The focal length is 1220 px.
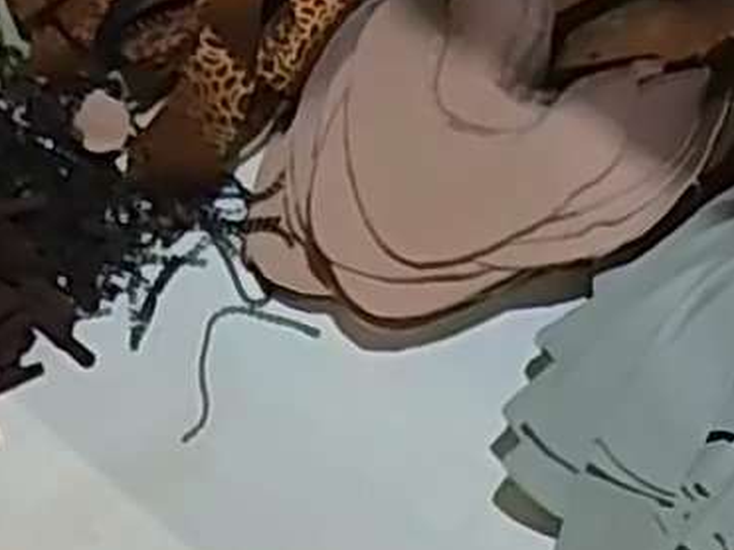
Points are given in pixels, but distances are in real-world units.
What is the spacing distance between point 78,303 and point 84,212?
5.3 centimetres

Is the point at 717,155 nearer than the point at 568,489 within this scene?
No

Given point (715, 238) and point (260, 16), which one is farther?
point (260, 16)

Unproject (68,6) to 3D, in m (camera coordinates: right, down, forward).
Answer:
(-0.174, -0.156, 0.743)

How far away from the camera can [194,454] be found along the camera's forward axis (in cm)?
67.5

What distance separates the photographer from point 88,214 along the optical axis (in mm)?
724

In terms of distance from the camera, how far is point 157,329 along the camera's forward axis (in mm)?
713

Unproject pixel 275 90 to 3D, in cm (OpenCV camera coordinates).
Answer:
(-5.2, -10.7, 72.8)

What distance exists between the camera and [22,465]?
67.9cm

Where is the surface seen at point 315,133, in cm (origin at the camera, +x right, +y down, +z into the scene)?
(-2.9, -8.1, 72.0)

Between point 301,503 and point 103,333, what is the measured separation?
0.157 m

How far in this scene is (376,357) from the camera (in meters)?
0.692

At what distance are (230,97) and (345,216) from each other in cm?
9.7

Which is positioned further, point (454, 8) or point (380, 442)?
point (454, 8)

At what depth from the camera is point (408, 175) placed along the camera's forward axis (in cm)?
70.3

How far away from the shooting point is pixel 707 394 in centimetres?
61.6

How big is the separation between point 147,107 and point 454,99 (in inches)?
7.08

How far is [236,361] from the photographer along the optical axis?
70.1 centimetres

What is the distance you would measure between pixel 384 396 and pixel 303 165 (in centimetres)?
14.4

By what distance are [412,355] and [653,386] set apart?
0.462 ft

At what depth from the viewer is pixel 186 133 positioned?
73.1cm
